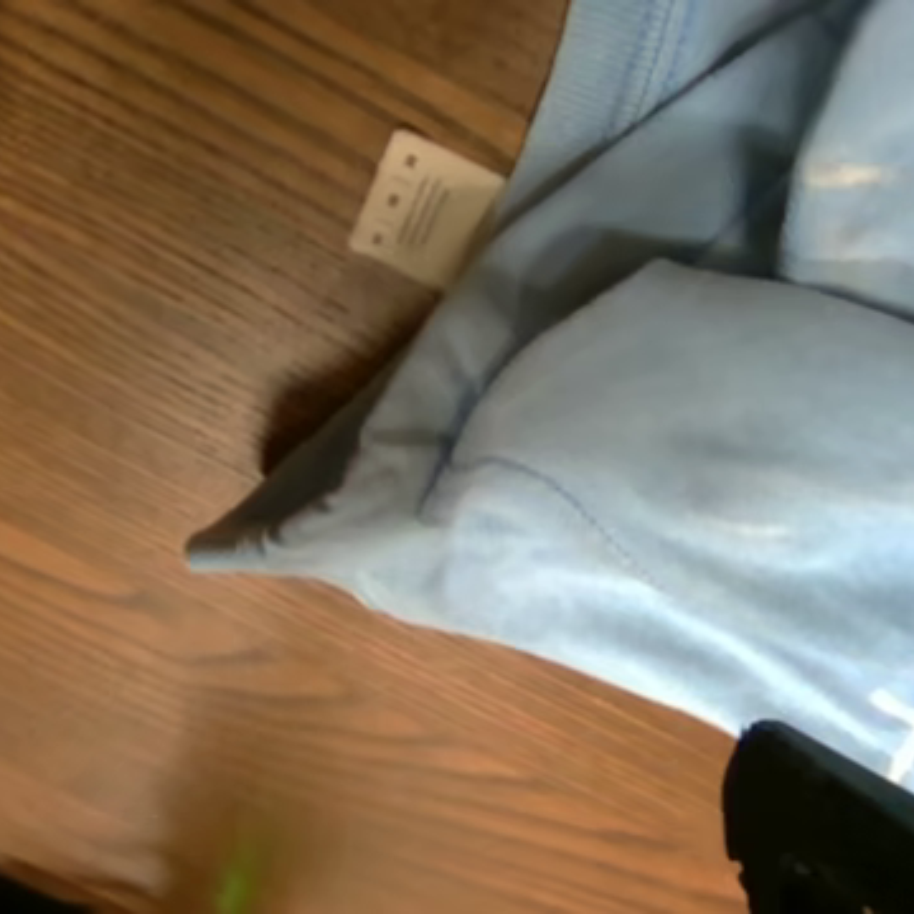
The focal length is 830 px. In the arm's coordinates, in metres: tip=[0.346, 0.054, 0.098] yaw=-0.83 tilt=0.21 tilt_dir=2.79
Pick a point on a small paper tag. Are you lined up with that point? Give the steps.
Small paper tag: pixel (425, 209)
Going straight down, the gripper lands at: (427, 425)
Offset right in the picture ≈ -0.005 m
Offset up in the picture ≈ 0.034 m
Picture right, in the arm's axes = (cos(yaw), sin(yaw)) = (cos(-0.83), sin(-0.83)) = (0.675, -0.738)
Picture up, in the arm's axes = (-sin(yaw), cos(yaw)) = (0.738, 0.675)
Move = offset right × picture right + offset up × picture up = -0.005 × (0.675, -0.738) + 0.034 × (0.738, 0.675) = (0.022, 0.027) m
Target = tip + move = (0.346, 0.054) + (0.022, 0.027) = (0.368, 0.081) m
Distance to move = √(0.022² + 0.027²) = 0.035 m
Lined up (within 0.02 m)? 0.035 ≥ 0.02, so no
